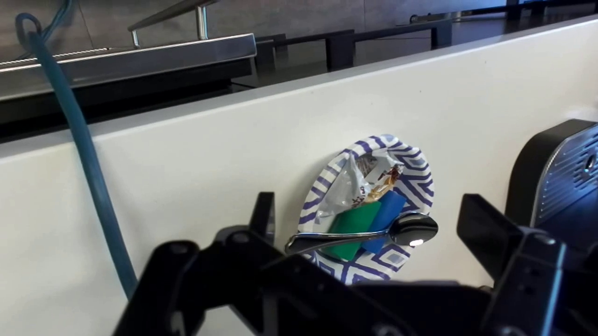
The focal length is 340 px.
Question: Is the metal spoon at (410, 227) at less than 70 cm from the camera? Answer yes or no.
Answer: yes

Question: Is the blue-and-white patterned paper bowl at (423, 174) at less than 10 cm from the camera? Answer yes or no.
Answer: no

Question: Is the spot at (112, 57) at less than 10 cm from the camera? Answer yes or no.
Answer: no

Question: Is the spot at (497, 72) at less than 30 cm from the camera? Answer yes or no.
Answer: no

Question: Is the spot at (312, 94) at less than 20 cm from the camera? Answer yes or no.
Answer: no

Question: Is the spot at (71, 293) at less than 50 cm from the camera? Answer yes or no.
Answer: yes

